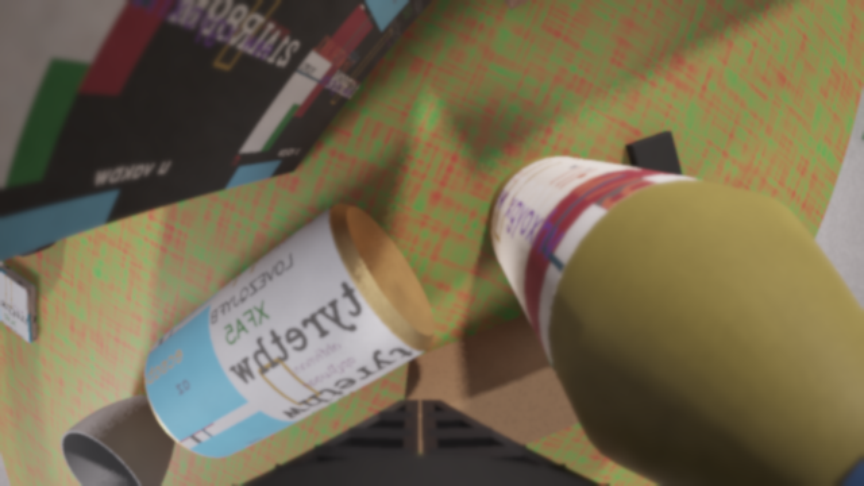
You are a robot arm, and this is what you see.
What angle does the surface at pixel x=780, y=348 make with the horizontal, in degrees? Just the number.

65

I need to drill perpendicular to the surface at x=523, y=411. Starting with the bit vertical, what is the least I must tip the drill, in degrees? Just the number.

0

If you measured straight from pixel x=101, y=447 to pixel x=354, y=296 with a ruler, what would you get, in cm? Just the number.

22.7

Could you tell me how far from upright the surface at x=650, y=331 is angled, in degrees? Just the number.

25

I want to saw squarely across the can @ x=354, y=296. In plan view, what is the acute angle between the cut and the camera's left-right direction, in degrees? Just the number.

54

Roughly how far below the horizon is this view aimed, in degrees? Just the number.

77

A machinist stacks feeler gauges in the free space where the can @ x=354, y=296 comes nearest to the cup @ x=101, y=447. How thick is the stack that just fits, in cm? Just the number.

5.1

